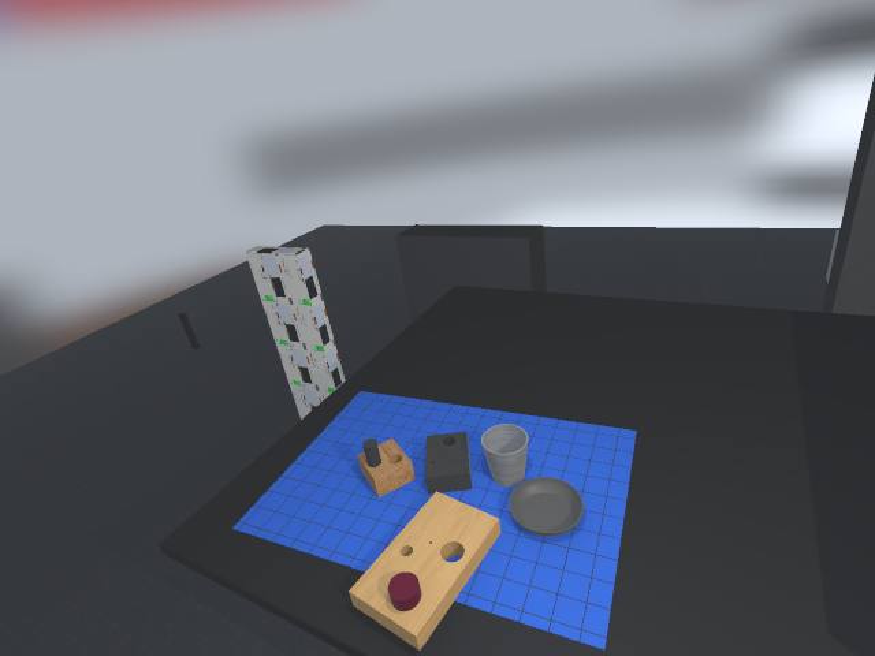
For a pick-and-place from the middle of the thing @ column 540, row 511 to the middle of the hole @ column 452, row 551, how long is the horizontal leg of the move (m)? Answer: 0.18
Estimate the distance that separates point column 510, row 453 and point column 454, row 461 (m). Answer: 0.12
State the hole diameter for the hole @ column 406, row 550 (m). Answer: 0.02
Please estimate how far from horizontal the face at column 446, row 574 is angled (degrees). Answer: 0
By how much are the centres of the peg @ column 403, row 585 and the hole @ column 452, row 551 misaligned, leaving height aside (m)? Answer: 0.09
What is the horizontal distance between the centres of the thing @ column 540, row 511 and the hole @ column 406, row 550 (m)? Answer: 0.24
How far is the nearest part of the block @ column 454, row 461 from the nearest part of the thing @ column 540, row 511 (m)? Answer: 0.08
